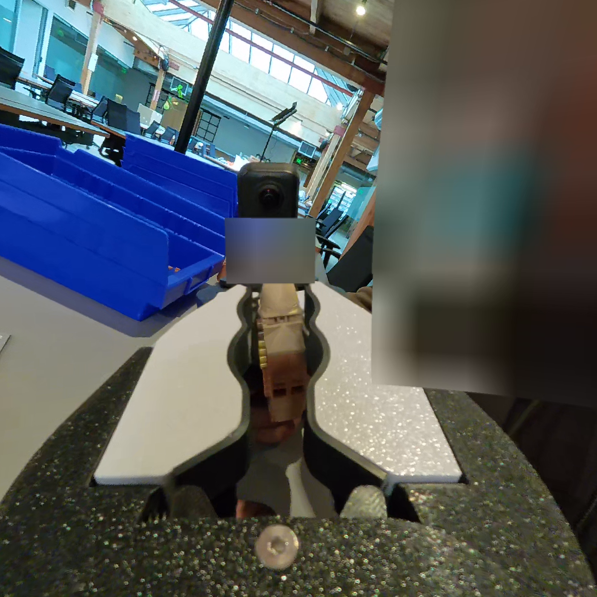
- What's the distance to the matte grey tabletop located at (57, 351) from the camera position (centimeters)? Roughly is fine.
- 25 cm
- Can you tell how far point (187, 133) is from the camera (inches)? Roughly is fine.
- 59 in
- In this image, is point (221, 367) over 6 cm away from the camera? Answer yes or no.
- yes
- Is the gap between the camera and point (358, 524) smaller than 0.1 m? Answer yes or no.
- yes
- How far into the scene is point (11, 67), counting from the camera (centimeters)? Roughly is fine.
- 384 cm
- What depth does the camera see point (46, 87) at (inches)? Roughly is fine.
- 186 in
